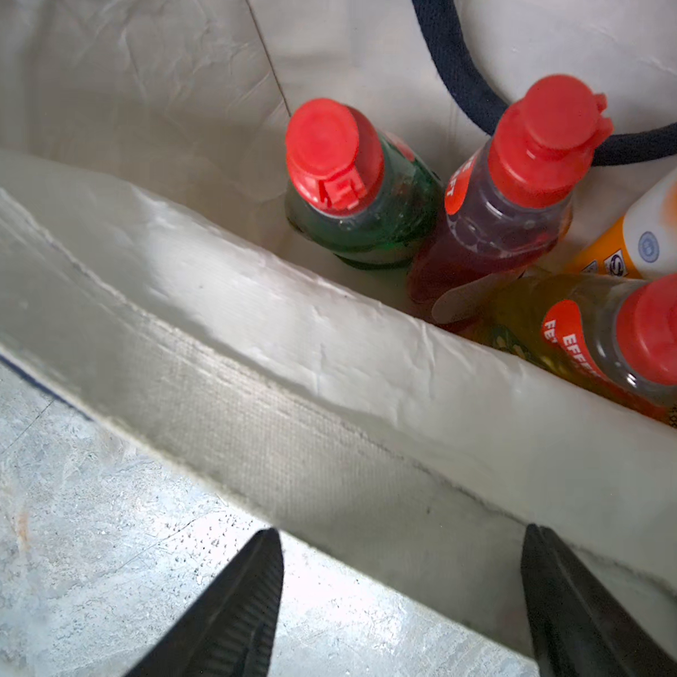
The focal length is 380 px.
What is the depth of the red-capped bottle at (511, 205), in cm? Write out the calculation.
Actual span ≈ 4.7 cm
Opposite edges: (463, 165), (556, 242)
Span in the image = √((556 − 463)² + (242 − 165)²) = 121 px
Depth = focal length × actual span / span in the image = 380 × 4.7 / 121 = 14.8 cm
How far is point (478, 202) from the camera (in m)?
0.15
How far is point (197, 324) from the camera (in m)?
0.11
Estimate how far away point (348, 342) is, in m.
0.12
